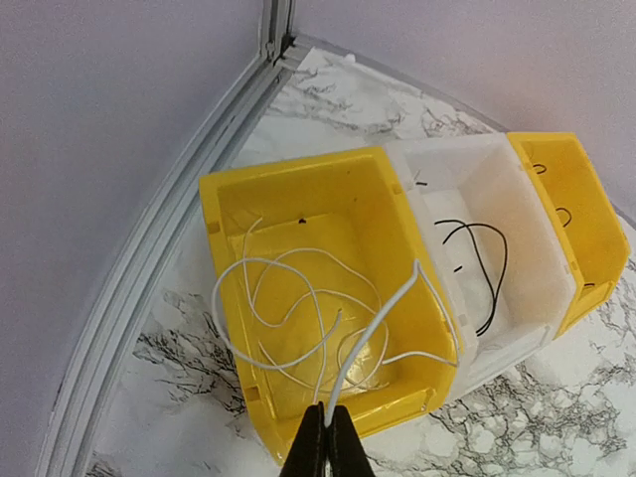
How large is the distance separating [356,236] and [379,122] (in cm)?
13.2

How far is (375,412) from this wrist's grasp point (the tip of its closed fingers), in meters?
0.112

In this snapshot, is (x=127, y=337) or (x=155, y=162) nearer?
(x=127, y=337)

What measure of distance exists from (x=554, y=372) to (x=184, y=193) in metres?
0.396

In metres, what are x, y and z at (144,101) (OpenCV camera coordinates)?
(-0.144, -0.115, 0.226)

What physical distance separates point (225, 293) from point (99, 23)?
0.596 ft

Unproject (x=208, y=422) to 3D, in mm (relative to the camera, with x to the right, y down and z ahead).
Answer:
(-83, 127, 209)

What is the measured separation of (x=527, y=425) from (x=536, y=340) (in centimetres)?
9.3

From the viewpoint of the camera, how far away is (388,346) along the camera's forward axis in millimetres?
244

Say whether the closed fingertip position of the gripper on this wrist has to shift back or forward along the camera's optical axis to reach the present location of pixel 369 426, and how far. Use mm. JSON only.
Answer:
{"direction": "forward", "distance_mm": 97}

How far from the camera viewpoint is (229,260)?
17.0cm

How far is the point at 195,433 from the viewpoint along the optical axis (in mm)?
204

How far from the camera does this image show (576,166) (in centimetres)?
27.4

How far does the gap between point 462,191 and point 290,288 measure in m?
0.187

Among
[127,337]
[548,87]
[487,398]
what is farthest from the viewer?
[548,87]

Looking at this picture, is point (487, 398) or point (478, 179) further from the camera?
point (478, 179)

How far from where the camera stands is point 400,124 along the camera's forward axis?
1.074 feet

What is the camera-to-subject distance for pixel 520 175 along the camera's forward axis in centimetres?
23.3

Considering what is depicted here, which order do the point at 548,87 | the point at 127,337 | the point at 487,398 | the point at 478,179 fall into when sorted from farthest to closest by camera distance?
the point at 548,87 → the point at 478,179 → the point at 487,398 → the point at 127,337

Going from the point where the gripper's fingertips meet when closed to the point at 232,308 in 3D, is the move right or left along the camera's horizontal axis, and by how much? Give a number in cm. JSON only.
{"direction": "left", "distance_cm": 4.7}

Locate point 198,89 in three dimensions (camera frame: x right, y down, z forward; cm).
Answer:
(-12.7, -15.6, 29.8)

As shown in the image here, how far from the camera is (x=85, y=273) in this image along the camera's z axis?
22.9 cm

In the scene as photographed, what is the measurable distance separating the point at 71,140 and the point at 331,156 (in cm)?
17.1

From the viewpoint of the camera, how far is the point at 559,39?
0.245 m

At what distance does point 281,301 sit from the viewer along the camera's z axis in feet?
0.800

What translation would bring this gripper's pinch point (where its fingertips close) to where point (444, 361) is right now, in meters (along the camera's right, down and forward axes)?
(0.070, 0.015, 0.089)

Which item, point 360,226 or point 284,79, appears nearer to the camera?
point 360,226
